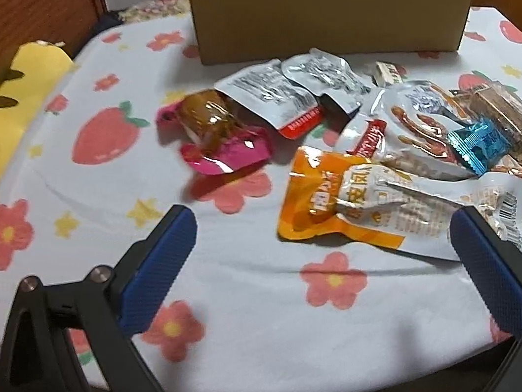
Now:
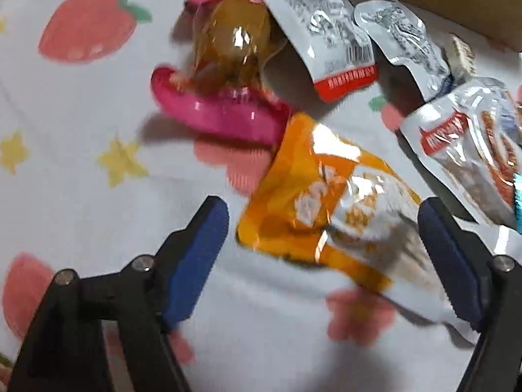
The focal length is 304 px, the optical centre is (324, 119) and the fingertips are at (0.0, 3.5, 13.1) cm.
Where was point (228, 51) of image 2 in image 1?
[212, 121]
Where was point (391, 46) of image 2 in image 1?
[314, 83]
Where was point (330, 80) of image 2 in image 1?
[289, 125]
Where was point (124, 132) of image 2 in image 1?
[148, 193]
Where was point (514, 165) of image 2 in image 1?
[441, 130]
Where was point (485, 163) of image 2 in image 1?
[413, 144]
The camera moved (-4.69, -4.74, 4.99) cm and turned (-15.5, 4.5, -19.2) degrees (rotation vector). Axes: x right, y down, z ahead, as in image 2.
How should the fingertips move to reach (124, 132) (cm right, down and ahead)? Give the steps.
In image 1: (148, 193)
Lens distortion: large, but it mostly cancels out here
Without the rotation = (148, 193) rotated by (15.5, -4.5, 19.2) degrees = (114, 44)
Parallax in y = 44 - 132 = -88 px
Pixels from centre = 44 - 119 = -75 px
Depth = (focal length * move down - pixels from centre * move ahead) / parallax = (304 * (-4.74) - (-75) * 4.99) / (-88) = (-1440.96 - (-374.25)) / (-88) = -1066.71 / (-88) = 12.1 cm
Right of the camera: about -9.5 cm
Down from the camera: about 0.6 cm
From the fingertips = (right, down, depth) - fingertips = (-9.5, 0.6, 12.1) - (0.0, 3.5, 13.1) = (-9.5, -2.9, -1.0) cm
Between the fingers? no
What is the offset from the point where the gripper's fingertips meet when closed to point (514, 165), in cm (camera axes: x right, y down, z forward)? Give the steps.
In image 1: (441, 130)
Lens distortion: too large to triangulate
Estimated depth: about 16.0 cm
Right of the camera: about 11.8 cm
Down from the camera: about 2.8 cm
From the fingertips = (right, down, depth) - fingertips = (11.8, 2.8, 16.0) - (0.0, 3.5, 13.1) = (11.8, -0.7, 2.9) cm
Between the fingers? no
